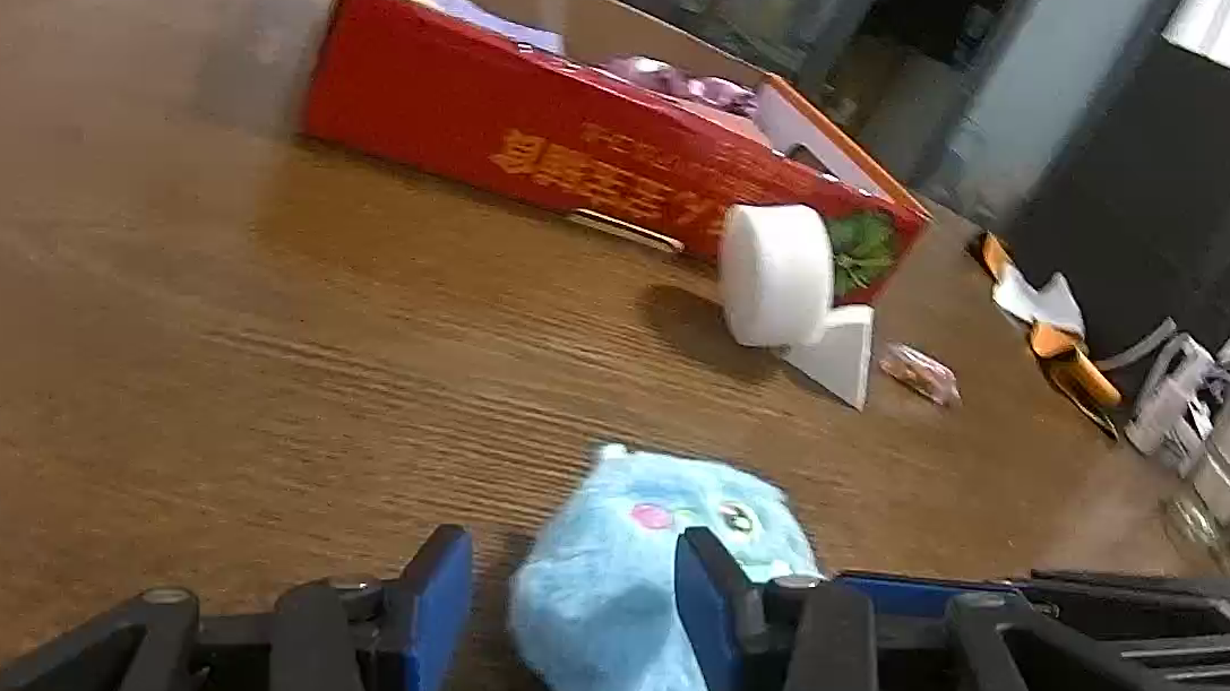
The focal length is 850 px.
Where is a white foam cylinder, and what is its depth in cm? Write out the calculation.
Pixel: (772, 249)
Edges: (776, 206), (776, 346)
Apparent span = 346 - 206 = 140 px
Actual span ≈ 5.8 cm
Depth = focal length * actual span / apparent span = 850 * 5.8 / 140 = 35.2 cm
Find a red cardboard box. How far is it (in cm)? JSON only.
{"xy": [426, 91], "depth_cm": 33.5}
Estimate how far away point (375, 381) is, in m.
0.237
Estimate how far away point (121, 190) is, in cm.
25.0
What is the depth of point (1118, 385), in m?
0.619
